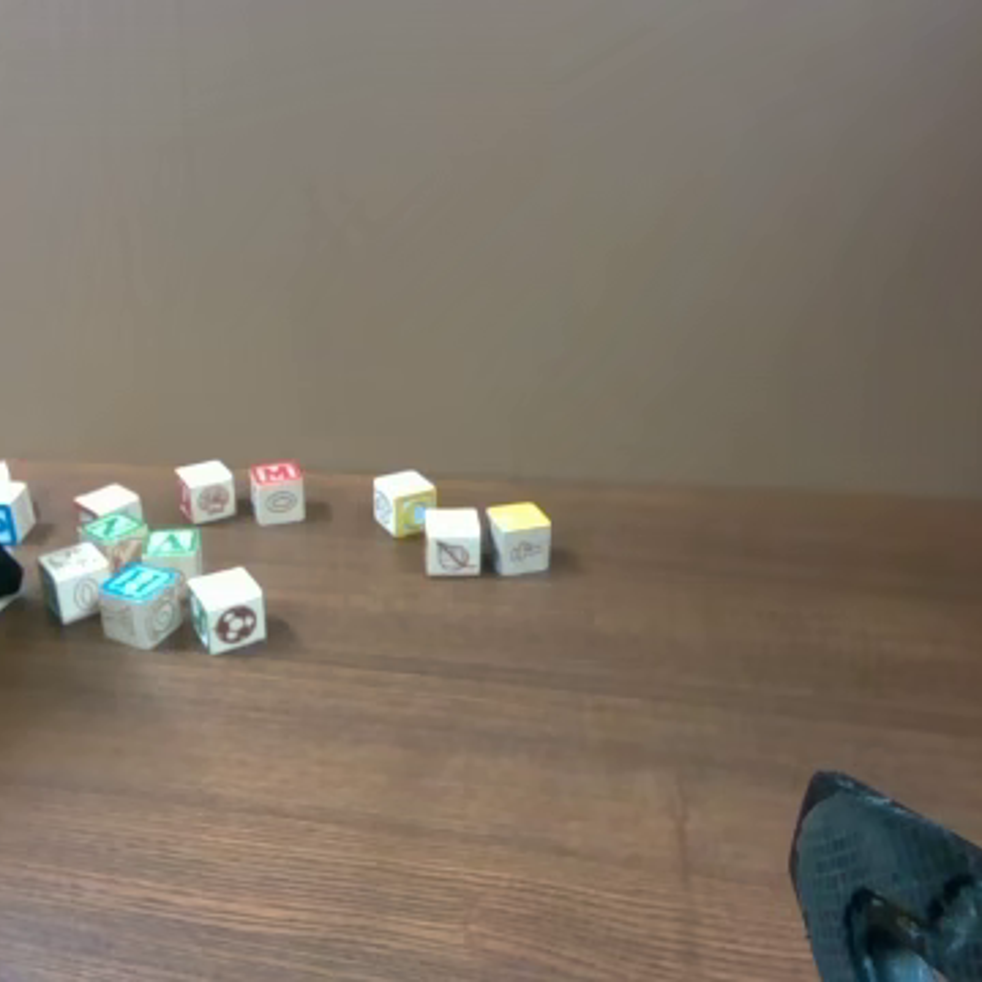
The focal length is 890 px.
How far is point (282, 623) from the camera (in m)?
0.47
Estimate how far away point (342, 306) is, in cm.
60.2
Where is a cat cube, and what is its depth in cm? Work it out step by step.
Location: (519, 519)
Endpoints: (516, 503), (526, 570)
Apparent span = √((526 − 516)² + (570 − 503)²) = 68 px
Real span ≈ 3.9 cm
Depth = focal length × real span ÷ apparent span = 890 × 3.9 ÷ 68 = 51.0 cm
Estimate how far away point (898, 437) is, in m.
0.58
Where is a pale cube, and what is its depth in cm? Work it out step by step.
Location: (77, 568)
Endpoints: (44, 593), (111, 571)
Apparent span = √((111 − 44)² + (593 − 571)²) = 71 px
Real span ≈ 3.7 cm
Depth = focal length × real span ÷ apparent span = 890 × 3.7 ÷ 71 = 46.4 cm
